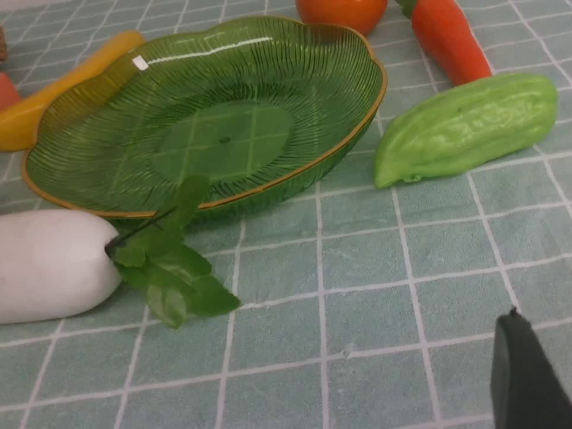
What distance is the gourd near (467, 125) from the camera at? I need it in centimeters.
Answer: About 30.9 centimeters.
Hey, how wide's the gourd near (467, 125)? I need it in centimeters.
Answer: About 4.9 centimeters.
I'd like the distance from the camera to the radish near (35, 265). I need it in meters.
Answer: About 0.262 meters.
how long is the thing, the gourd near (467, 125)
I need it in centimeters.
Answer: About 12.0 centimeters.
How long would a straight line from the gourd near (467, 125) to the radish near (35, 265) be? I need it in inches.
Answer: About 9.3 inches.
